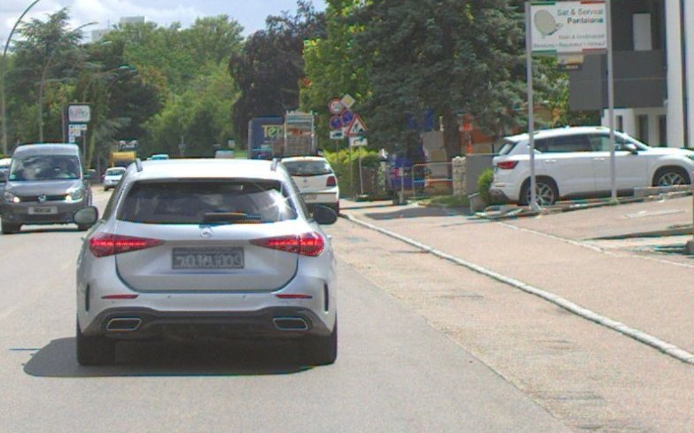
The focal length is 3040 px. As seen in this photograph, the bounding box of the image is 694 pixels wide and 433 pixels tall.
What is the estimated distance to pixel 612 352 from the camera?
22330 mm

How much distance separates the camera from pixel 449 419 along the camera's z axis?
55.0 ft

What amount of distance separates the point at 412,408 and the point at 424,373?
2.48 metres

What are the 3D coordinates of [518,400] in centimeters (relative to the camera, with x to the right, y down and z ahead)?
(101, 107, 1790)

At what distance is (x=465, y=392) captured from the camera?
18.5 m

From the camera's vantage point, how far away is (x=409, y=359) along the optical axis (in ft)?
70.4

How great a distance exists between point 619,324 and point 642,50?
33.6 meters

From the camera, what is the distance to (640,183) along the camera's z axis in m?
59.9

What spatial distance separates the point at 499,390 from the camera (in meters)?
18.8

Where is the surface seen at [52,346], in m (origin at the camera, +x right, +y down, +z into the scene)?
(-2.23, 0.99, 23.05)

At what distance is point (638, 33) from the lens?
7264 centimetres

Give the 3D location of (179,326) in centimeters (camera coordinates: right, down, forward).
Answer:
(-110, 72, 1987)

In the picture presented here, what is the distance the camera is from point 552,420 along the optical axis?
656 inches

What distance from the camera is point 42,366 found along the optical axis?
69.5ft

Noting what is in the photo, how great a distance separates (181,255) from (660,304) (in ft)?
28.6
